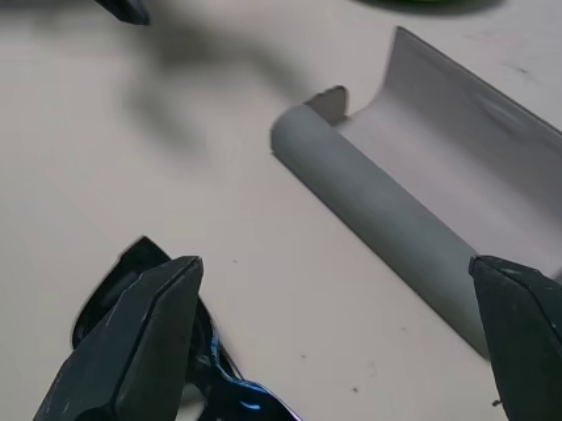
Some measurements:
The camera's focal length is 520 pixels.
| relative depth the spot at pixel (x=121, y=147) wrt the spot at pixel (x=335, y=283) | 4.2 centimetres |
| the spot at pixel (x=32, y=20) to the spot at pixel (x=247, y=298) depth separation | 11.8 centimetres |
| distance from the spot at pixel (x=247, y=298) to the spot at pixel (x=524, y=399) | 14.0 centimetres |
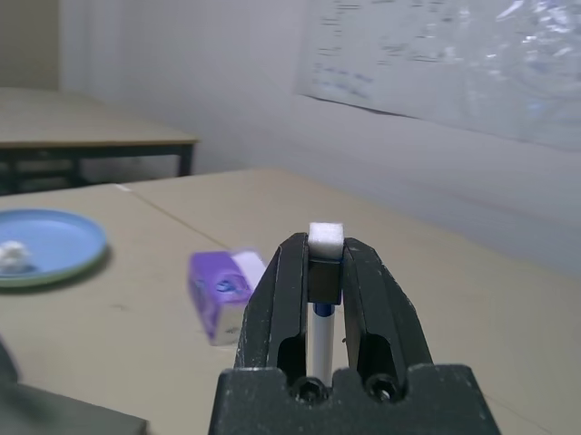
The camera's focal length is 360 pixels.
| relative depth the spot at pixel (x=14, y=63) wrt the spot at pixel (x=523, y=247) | 114.7 centimetres |
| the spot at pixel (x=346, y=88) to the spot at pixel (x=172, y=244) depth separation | 90.2 centimetres |
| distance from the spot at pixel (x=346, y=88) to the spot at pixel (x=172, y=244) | 117.3 centimetres |
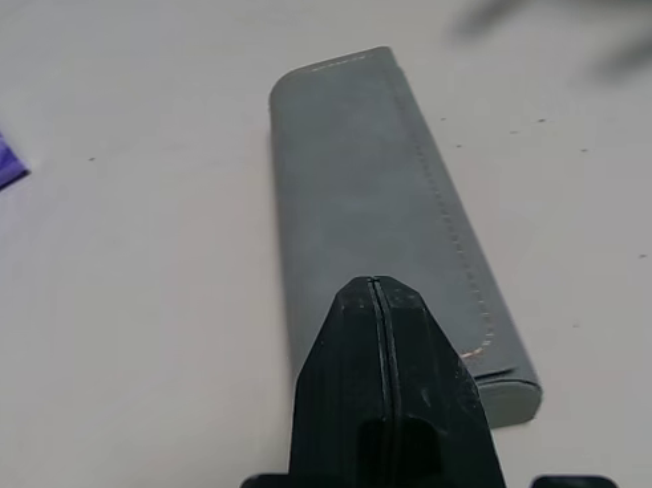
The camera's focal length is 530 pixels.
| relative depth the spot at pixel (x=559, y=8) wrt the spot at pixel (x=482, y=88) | 3.8 centimetres |
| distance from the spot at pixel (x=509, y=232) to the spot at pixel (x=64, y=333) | 15.5 centimetres |
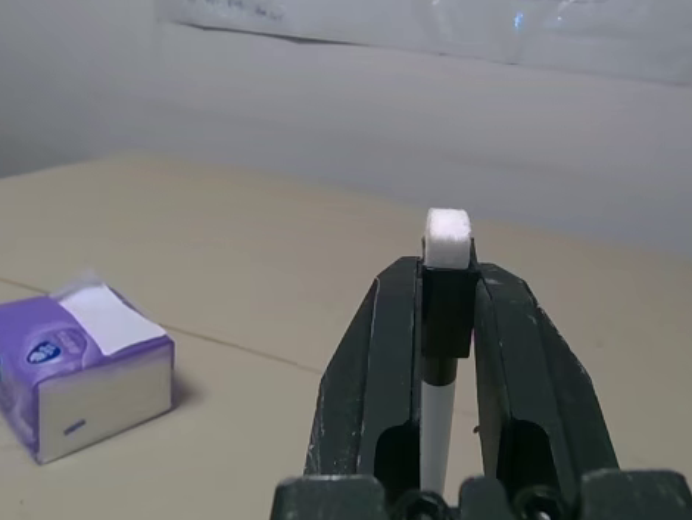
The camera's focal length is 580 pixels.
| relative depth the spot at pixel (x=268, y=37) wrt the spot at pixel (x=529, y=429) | 141.4 centimetres |
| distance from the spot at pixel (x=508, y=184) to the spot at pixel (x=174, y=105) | 96.2 centimetres |
